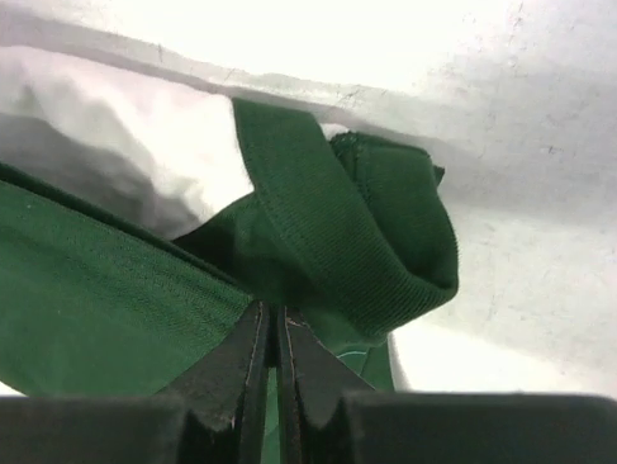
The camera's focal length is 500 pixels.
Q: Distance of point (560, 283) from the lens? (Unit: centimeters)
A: 18.2 cm
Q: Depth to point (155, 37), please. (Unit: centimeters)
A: 16.7 cm
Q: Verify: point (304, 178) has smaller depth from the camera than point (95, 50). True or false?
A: True
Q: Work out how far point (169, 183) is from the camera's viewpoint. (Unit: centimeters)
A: 16.0 cm
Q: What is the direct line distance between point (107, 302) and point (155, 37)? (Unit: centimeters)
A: 9.5 cm
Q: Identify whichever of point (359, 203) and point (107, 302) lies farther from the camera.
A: Point (107, 302)
